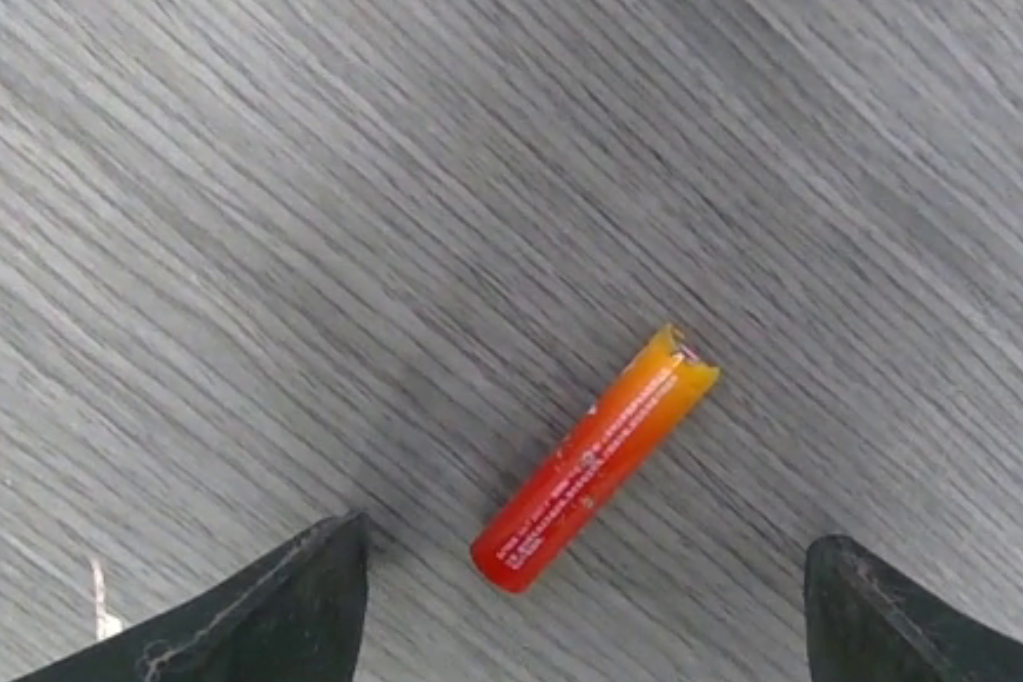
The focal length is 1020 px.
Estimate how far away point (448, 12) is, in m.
0.131
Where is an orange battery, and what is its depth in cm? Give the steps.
Pixel: (666, 379)
Edges: (489, 580), (691, 351)
Size in the image = √((691 - 489)² + (580 - 351)²) = 305 px
Actual size ≈ 4.4 cm
Distance from the camera = focal length · actual size / size in the image = 1020 · 4.4 / 305 = 14.7 cm
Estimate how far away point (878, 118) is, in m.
0.133
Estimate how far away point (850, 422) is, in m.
0.146
